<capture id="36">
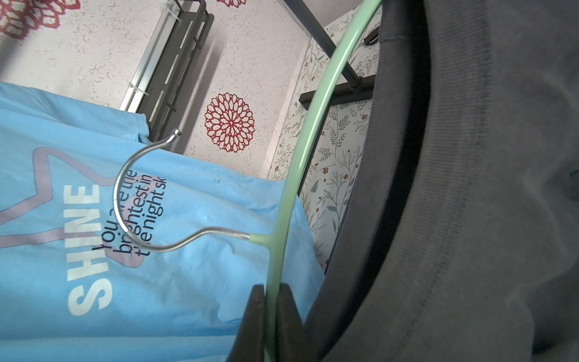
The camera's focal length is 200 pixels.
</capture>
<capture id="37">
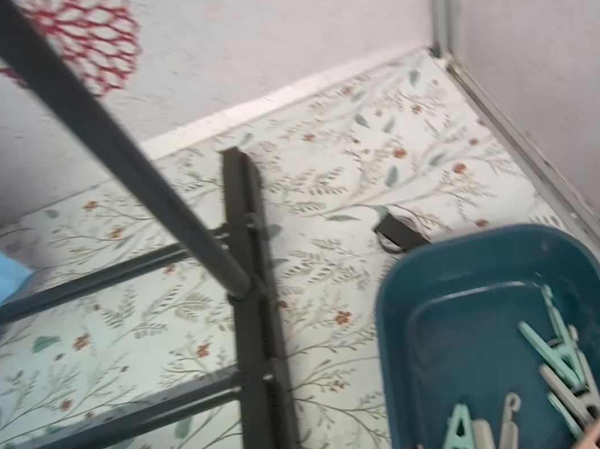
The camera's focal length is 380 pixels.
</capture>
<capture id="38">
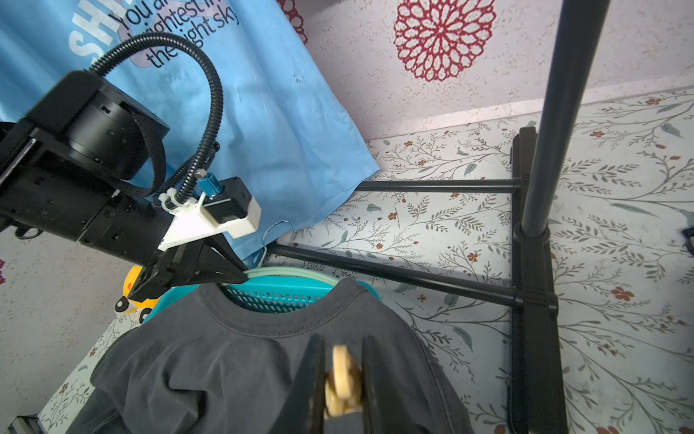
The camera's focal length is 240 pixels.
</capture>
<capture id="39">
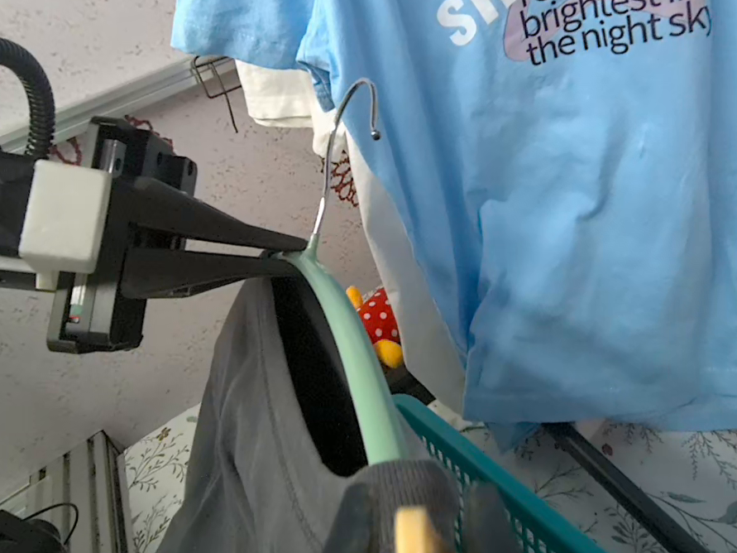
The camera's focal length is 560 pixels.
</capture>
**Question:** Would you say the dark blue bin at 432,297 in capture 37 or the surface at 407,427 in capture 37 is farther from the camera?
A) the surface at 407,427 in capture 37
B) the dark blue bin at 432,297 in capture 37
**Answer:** B

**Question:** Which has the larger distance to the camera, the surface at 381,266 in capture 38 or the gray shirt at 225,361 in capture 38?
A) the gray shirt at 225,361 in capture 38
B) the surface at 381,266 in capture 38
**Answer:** B

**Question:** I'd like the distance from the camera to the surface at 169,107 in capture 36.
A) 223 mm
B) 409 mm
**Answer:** B

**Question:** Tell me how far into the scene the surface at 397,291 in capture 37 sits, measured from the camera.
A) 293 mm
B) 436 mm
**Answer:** A

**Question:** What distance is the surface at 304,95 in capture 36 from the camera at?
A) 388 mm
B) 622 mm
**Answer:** B

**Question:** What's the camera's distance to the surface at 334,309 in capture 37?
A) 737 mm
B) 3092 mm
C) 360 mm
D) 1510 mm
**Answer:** C

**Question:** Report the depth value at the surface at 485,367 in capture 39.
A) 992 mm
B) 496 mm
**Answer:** B

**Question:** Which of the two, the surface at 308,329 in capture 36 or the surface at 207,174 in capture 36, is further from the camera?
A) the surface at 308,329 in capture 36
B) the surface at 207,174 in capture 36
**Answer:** B

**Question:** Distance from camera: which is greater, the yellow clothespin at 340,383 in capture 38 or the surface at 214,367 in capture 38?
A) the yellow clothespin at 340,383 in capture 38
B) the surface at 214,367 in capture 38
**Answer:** B

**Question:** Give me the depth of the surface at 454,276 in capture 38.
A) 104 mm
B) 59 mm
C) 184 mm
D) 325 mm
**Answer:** D

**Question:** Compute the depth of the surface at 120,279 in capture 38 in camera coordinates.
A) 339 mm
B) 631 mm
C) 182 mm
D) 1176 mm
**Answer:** B

